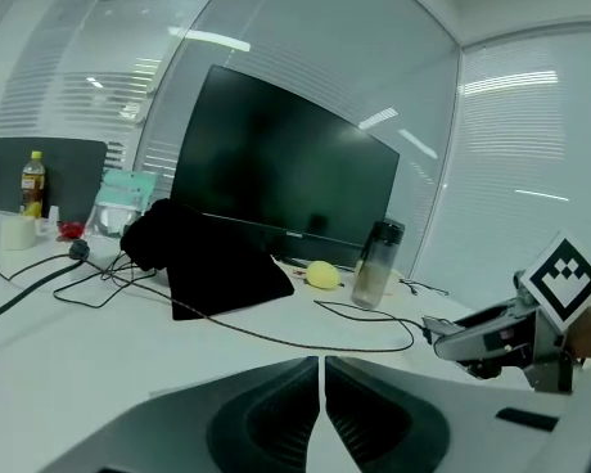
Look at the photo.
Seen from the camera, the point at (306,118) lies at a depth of 47.1 centimeters.
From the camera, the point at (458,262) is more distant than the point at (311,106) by 26.3 centimeters.
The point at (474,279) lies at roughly 64.0 centimeters from the camera.
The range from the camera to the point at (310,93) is 61.2 centimeters.
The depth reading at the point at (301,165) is 48.9 centimeters.
